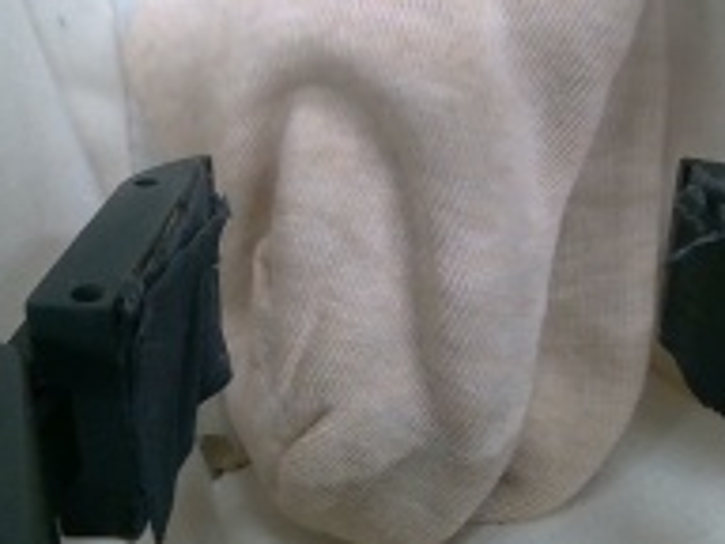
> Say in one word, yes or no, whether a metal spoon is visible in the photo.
No
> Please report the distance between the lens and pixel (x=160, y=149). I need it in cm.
14.4 centimetres
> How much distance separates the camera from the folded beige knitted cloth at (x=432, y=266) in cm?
12.5 centimetres
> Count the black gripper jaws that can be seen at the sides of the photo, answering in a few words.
Two jaws
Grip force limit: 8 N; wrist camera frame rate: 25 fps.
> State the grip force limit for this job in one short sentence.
The grip force limit is 8 N.
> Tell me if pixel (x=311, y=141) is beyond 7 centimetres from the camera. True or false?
True
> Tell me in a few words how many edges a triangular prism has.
Nine edges
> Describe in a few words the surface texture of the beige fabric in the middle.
Fine, ribbed weave
